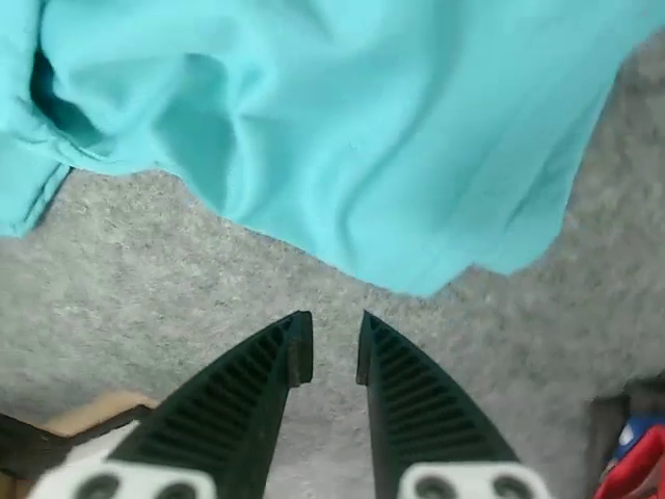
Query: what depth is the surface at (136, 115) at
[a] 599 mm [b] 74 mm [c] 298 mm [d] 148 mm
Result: [d]
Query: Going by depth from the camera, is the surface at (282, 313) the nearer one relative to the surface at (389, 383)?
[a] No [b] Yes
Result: [a]
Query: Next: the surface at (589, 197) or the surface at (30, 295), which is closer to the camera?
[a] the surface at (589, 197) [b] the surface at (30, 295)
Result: [a]
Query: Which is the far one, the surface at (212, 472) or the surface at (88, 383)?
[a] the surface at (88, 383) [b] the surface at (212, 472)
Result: [a]
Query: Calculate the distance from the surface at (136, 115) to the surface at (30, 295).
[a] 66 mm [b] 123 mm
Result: [b]
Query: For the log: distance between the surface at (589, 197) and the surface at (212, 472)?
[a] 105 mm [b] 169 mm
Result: [b]
